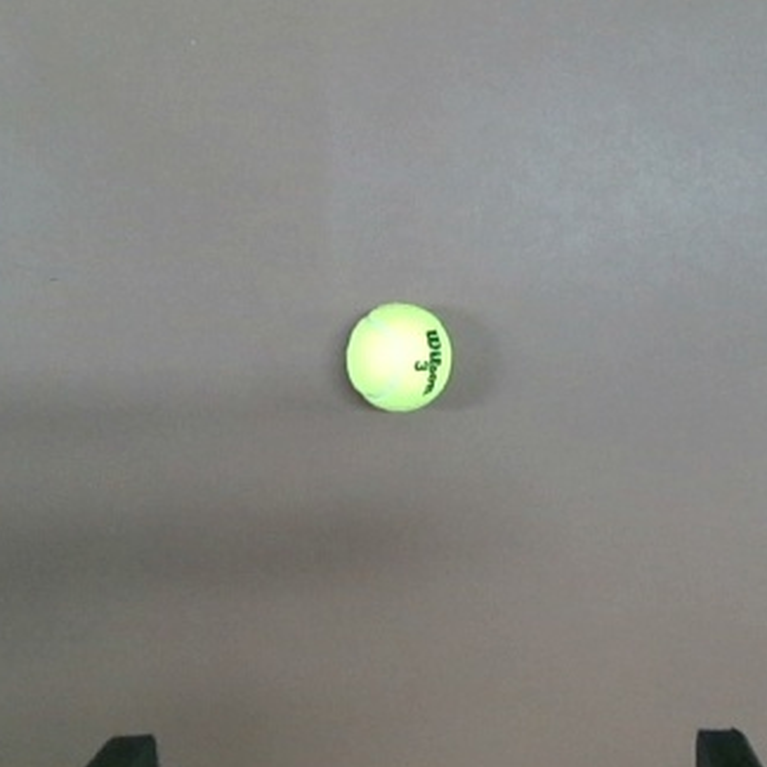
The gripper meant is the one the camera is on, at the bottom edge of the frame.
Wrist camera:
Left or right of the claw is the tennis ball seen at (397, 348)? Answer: Left, judging by the image.
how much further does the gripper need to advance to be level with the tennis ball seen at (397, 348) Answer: Roughly 40.3 cm ahead of the tips.
